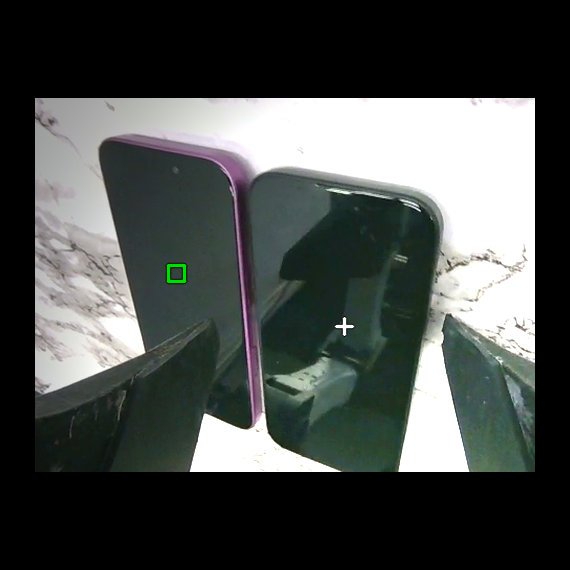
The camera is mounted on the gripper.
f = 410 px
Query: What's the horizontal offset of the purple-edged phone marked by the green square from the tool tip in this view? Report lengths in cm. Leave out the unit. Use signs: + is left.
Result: 7
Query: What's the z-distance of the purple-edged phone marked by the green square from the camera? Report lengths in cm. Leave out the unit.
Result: 18
